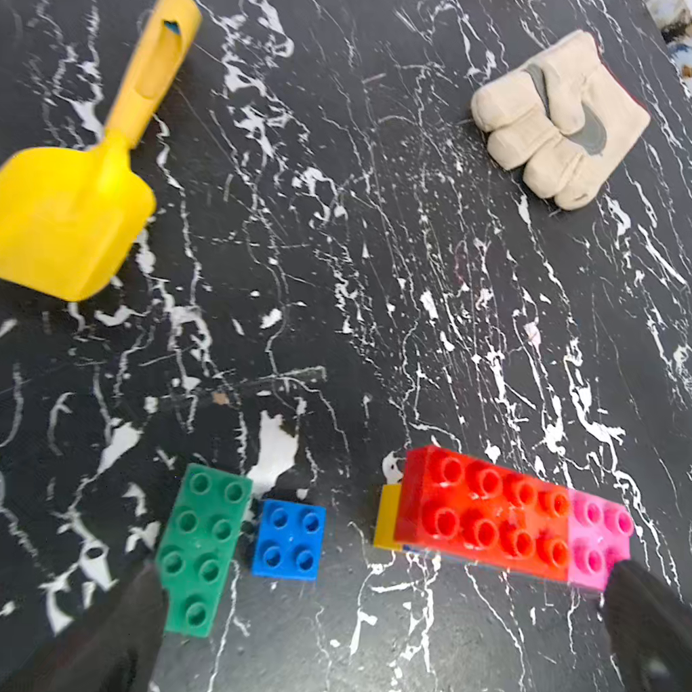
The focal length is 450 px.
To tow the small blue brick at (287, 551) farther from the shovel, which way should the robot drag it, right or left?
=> right
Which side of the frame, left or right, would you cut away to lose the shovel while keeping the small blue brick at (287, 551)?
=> left
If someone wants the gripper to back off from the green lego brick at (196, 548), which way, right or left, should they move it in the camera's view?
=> right
